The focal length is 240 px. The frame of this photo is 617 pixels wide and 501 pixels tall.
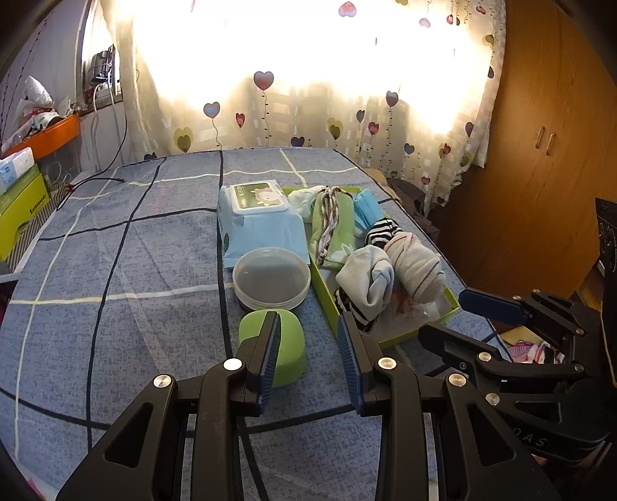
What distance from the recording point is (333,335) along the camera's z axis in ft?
0.765

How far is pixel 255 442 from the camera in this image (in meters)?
0.147

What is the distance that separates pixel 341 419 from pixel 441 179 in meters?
1.014

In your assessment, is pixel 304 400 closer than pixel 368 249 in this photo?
Yes

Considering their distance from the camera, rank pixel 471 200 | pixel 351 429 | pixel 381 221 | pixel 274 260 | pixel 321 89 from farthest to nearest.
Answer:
pixel 471 200
pixel 321 89
pixel 381 221
pixel 274 260
pixel 351 429

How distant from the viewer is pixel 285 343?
16.2 cm

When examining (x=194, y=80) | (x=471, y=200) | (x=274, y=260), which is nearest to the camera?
(x=274, y=260)

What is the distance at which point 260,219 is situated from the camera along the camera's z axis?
0.250 meters

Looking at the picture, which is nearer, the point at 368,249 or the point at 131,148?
the point at 368,249

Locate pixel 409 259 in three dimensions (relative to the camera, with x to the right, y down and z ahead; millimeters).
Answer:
(107, 0, 230)

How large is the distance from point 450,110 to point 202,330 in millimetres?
1040

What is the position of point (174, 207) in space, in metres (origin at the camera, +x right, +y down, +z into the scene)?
(-0.227, -0.089, 0.357)

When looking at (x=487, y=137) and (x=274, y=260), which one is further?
(x=487, y=137)

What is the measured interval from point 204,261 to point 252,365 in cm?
23.5

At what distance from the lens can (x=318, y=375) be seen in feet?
0.658

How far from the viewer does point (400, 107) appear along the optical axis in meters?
0.717

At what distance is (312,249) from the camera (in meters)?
0.288

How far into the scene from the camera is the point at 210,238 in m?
0.314

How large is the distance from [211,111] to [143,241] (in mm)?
415

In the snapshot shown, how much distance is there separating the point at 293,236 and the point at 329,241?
0.046 meters

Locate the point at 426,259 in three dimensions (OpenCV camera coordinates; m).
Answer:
(0.123, 0.001, 0.222)

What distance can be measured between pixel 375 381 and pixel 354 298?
14.1 cm

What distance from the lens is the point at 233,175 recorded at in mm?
464
